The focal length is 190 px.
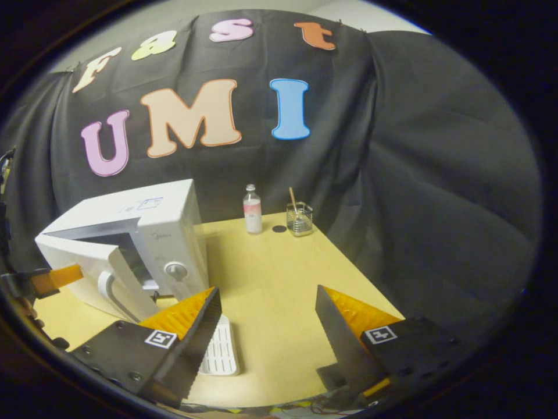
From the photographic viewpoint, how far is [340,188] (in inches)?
33.28

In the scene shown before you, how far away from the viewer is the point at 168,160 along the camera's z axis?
0.578 m

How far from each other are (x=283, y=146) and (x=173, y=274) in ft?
2.000

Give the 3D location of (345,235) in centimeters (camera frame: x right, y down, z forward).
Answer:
(35.6, 15.3, 93.5)

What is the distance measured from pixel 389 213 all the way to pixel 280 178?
1.722 ft

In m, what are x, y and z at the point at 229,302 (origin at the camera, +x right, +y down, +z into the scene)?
(-0.112, 0.246, 0.370)

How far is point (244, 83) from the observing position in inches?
20.28

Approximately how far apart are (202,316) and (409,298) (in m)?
0.998

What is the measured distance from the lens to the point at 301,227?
63.2cm

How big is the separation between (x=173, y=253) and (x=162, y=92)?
64.3 cm

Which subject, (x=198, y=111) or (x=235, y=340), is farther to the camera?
(x=198, y=111)

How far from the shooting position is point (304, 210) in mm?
651

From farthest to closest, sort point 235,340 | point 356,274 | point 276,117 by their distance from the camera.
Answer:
point 276,117
point 356,274
point 235,340

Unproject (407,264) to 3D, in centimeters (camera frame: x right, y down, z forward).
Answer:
(60.7, 28.2, 68.0)

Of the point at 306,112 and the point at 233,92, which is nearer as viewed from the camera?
the point at 233,92

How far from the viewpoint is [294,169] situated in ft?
2.395

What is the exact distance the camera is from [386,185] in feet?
2.385

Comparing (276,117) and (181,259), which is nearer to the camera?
(181,259)

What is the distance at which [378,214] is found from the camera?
805 mm

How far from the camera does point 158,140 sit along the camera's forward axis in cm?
52.9

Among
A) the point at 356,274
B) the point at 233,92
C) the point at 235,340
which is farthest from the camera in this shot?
the point at 233,92

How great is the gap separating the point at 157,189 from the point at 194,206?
118 millimetres

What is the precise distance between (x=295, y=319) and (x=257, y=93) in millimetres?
779
